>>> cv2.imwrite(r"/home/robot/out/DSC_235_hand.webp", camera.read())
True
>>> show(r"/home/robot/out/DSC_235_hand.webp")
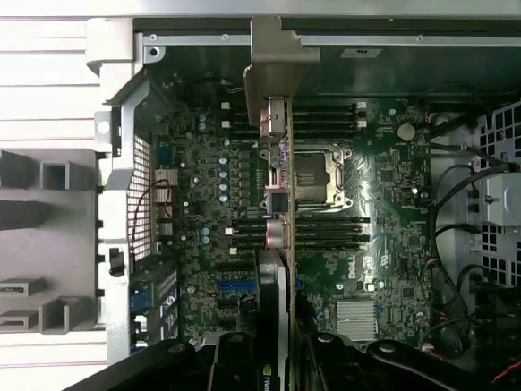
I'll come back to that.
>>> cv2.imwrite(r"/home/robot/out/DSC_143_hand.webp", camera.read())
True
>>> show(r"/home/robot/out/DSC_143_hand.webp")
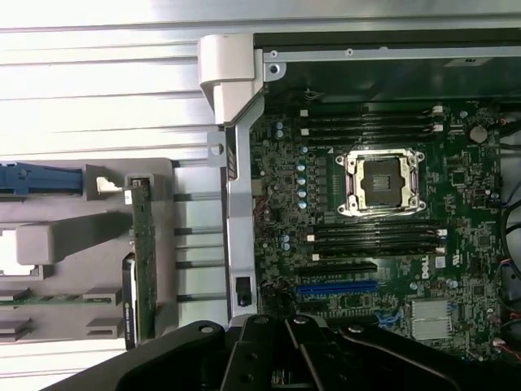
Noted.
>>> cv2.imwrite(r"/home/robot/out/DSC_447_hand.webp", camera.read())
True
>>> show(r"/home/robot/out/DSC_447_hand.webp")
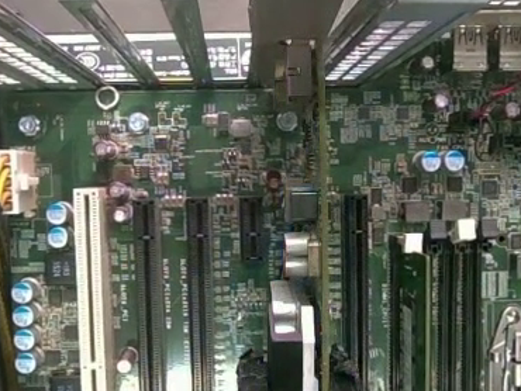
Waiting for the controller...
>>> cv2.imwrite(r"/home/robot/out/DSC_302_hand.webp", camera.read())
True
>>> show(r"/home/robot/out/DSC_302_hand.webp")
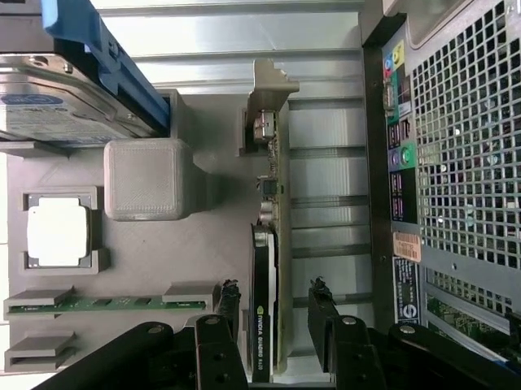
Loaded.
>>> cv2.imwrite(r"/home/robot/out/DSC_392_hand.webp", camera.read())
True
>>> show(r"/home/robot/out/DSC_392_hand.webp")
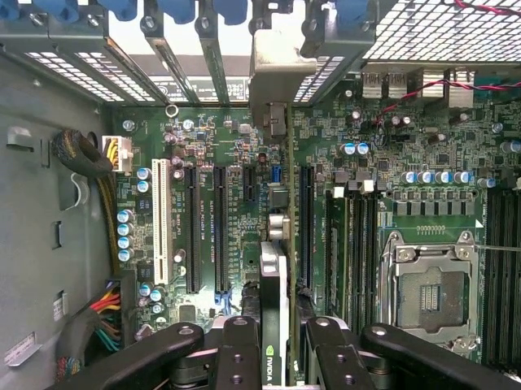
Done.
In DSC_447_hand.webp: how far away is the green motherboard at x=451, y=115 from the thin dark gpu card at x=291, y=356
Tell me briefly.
Roughly 130mm.
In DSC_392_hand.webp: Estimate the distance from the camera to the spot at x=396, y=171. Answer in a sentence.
I'd estimate 236mm.
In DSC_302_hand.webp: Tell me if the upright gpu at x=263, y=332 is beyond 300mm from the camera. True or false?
False.
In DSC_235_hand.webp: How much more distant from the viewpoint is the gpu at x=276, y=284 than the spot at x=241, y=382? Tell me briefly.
54mm.
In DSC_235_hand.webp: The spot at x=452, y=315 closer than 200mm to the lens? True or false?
False.
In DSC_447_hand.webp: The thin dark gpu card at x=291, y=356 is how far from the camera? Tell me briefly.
135mm or so.
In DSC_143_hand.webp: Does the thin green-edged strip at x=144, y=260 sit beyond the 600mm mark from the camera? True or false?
False.
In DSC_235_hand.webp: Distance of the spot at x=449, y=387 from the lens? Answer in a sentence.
It's 82mm away.
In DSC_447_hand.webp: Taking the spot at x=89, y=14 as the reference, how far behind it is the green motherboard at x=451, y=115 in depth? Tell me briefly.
97mm farther.
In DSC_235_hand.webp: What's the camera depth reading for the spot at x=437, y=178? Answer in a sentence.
It's about 408mm away.
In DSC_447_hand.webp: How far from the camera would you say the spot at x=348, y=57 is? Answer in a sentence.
It's roughly 167mm from the lens.
